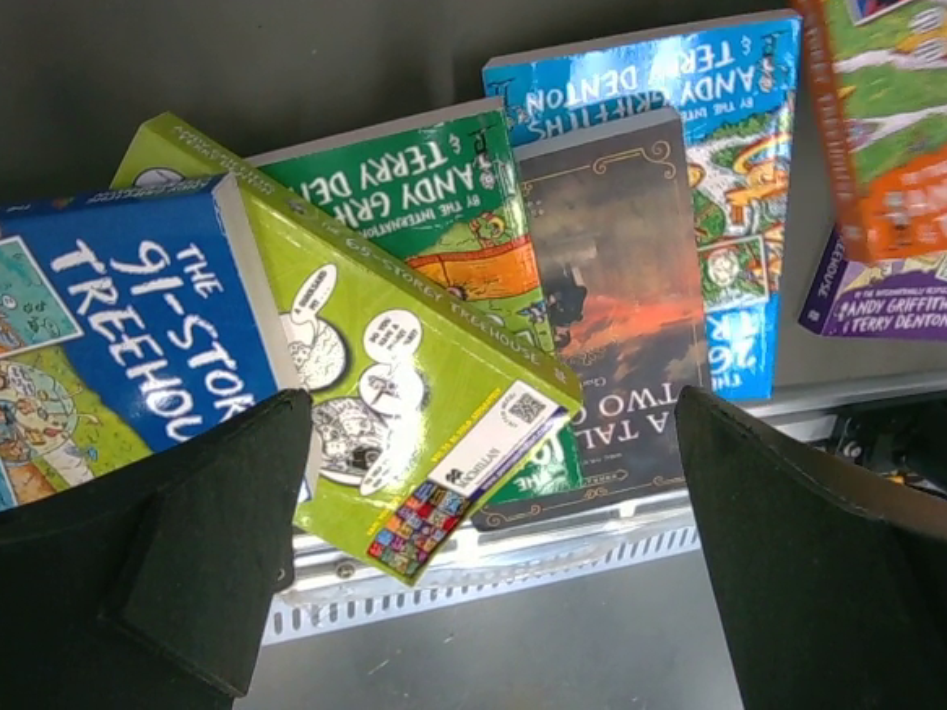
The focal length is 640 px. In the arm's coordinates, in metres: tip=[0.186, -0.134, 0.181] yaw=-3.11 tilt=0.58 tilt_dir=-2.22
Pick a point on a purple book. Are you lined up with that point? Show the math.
Purple book: pixel (921, 296)
Spot straight below the gripper: (383, 255)
Offset right in the picture ~ 0.372 m
Offset up in the picture ~ -0.090 m
Picture right, in the arm's axes = (cos(yaw), sin(yaw)) = (cos(-3.11), sin(-3.11)) = (-1.000, -0.032)
Picture up, in the arm's axes = (-sin(yaw), cos(yaw)) = (0.032, -1.000)
Move = offset right * picture right + offset up * picture up = 0.372 * (-1.000, -0.032) + (-0.090) * (0.032, -1.000) = (-0.375, 0.078) m
Target = tip + move = (0.186, -0.134) + (-0.375, 0.078) = (-0.189, -0.056) m
Length of the move = sqrt((-0.375)**2 + 0.078**2) = 0.383 m
Lined up (within 0.02 m)? 0.383 >= 0.02, so no
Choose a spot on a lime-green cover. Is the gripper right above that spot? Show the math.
Lime-green cover: pixel (408, 372)
Spot straight below the gripper: (383, 255)
Offset right in the picture ~ 0.004 m
Offset up in the picture ~ -0.048 m
Picture right, in the arm's axes = (cos(yaw), sin(yaw)) = (cos(-3.11), sin(-3.11)) = (-1.000, -0.032)
Picture up, in the arm's axes = (-sin(yaw), cos(yaw)) = (0.032, -1.000)
Move = offset right * picture right + offset up * picture up = 0.004 * (-1.000, -0.032) + (-0.048) * (0.032, -1.000) = (-0.006, 0.048) m
Target = tip + move = (0.186, -0.134) + (-0.006, 0.048) = (0.180, -0.086) m
Length of the move = sqrt((-0.006)**2 + 0.048**2) = 0.048 m
Lined up (within 0.02 m)? 0.048 >= 0.02, so no
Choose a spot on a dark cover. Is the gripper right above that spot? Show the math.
Dark cover: pixel (606, 194)
Spot straight below the gripper: (383, 255)
Offset right in the picture ~ 0.101 m
Offset up in the picture ~ 0.014 m
Picture right, in the arm's axes = (cos(yaw), sin(yaw)) = (cos(-3.11), sin(-3.11)) = (-1.000, -0.032)
Picture up, in the arm's axes = (-sin(yaw), cos(yaw)) = (0.032, -1.000)
Move = offset right * picture right + offset up * picture up = 0.101 * (-1.000, -0.032) + 0.014 * (0.032, -1.000) = (-0.101, -0.017) m
Target = tip + move = (0.186, -0.134) + (-0.101, -0.017) = (0.085, -0.151) m
Length of the move = sqrt((-0.101)**2 + (-0.017)**2) = 0.102 m
Lined up (within 0.02 m)? 0.102 >= 0.02, so no
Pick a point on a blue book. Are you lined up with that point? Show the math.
Blue book: pixel (119, 324)
Spot straight below the gripper: (383, 255)
Offset right in the picture ~ -0.094 m
Offset up in the picture ~ -0.010 m
Picture right, in the arm's axes = (cos(yaw), sin(yaw)) = (cos(-3.11), sin(-3.11)) = (-1.000, -0.032)
Picture up, in the arm's axes = (-sin(yaw), cos(yaw)) = (0.032, -1.000)
Move = offset right * picture right + offset up * picture up = -0.094 * (-1.000, -0.032) + (-0.010) * (0.032, -1.000) = (0.094, 0.013) m
Target = tip + move = (0.186, -0.134) + (0.094, 0.013) = (0.280, -0.121) m
Length of the move = sqrt(0.094**2 + 0.013**2) = 0.095 m
Lined up (within 0.02 m)? 0.095 >= 0.02, so no
